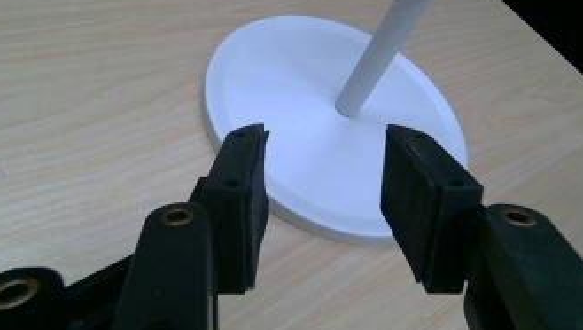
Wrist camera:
The surface at x=54, y=203 and the surface at x=309, y=32 sit about 0.231 m from each other.
Along the viewing axis, the surface at x=236, y=32 lies beyond the surface at x=54, y=203 by 0.100 m.
The straight-line distance between the surface at x=287, y=307 and the surface at x=264, y=13 is 0.254 m.
The surface at x=147, y=171 and the surface at x=236, y=32 are 0.136 m apart.
Comparing the surface at x=309, y=32 with the surface at x=71, y=224, the nearer to the camera is the surface at x=71, y=224.
The image puts the surface at x=264, y=13 at a depth of 0.344 m.
The depth at the surface at x=147, y=171 is 0.225 m.
The surface at x=287, y=307 has a depth from the camera of 0.205 m.
